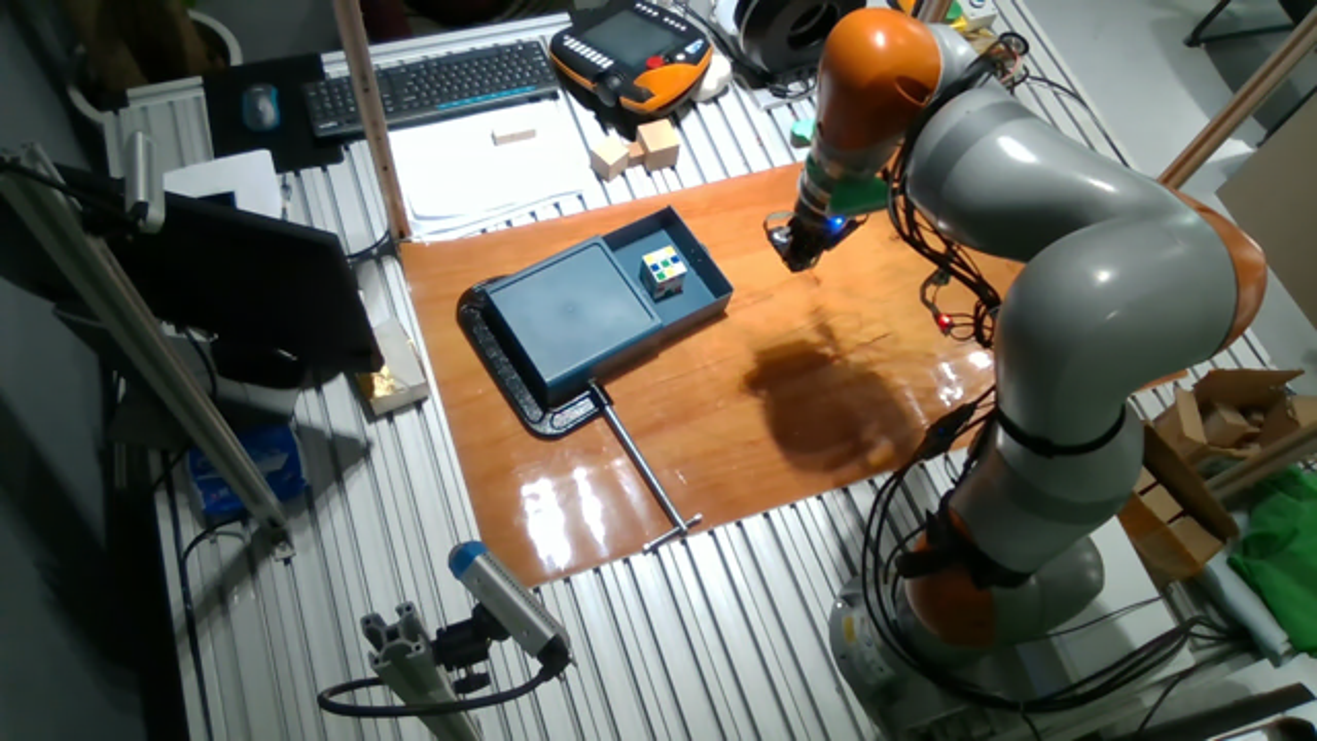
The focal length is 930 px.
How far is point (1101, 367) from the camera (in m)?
0.712
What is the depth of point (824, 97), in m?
1.028
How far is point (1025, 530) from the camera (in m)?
0.880
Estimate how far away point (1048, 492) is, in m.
0.845
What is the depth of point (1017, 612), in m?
0.936
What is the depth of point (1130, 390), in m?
0.738
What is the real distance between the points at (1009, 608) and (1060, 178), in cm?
42.1
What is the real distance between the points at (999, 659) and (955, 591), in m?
0.112
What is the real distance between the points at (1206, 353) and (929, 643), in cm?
42.2
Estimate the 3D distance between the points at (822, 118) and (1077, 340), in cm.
45.9
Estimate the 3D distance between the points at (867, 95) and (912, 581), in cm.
50.8
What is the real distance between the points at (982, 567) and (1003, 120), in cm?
42.4
